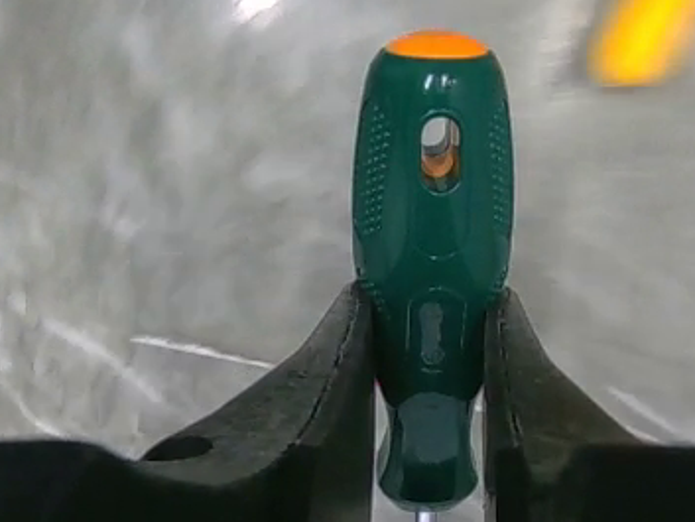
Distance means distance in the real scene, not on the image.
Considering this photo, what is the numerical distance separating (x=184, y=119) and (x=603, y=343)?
13.6 centimetres

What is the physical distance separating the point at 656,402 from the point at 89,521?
0.710 feet

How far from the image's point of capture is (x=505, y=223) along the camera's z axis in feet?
0.41

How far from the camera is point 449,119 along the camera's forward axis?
116mm

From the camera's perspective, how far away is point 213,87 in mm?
221

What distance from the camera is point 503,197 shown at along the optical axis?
0.404 ft

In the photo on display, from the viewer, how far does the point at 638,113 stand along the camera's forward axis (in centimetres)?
20.7

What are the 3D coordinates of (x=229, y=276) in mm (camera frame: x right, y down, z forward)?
(-33, 4, 231)

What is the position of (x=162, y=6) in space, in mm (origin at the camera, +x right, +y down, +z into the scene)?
(-51, -70, 218)

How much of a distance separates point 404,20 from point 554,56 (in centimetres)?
4.3

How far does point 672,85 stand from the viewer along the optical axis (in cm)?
20.4

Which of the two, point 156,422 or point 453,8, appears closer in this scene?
point 453,8

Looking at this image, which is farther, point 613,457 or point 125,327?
point 125,327

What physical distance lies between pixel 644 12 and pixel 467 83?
99 millimetres

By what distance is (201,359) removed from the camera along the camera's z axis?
236mm

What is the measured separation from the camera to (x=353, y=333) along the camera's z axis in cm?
11.6

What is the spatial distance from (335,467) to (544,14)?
0.17 metres

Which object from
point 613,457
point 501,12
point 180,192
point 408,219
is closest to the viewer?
point 613,457

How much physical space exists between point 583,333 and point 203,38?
13.7 cm

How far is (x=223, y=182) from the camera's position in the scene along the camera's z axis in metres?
0.23

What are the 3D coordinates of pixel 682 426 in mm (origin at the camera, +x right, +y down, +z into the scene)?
(100, 50, 223)

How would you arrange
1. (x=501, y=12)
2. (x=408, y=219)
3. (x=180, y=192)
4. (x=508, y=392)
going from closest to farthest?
(x=508, y=392), (x=408, y=219), (x=501, y=12), (x=180, y=192)

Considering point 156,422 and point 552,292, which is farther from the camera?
point 156,422
